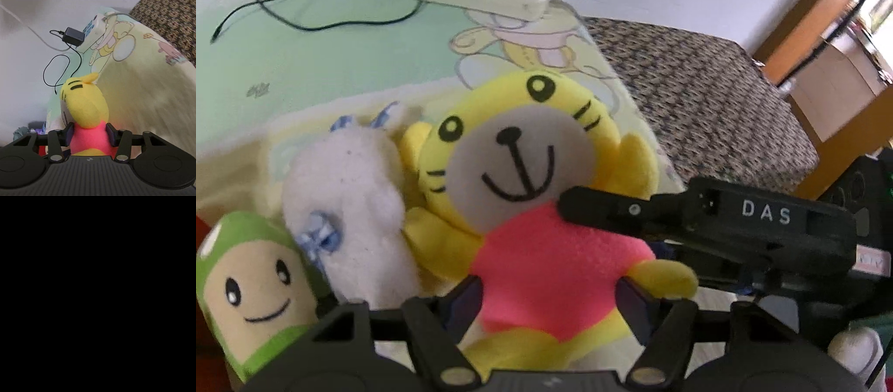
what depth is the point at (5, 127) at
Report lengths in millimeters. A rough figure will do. 978 millimeters
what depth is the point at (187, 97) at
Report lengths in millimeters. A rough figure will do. 103 millimeters
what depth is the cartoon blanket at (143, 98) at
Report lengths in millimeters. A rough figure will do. 161 millimeters
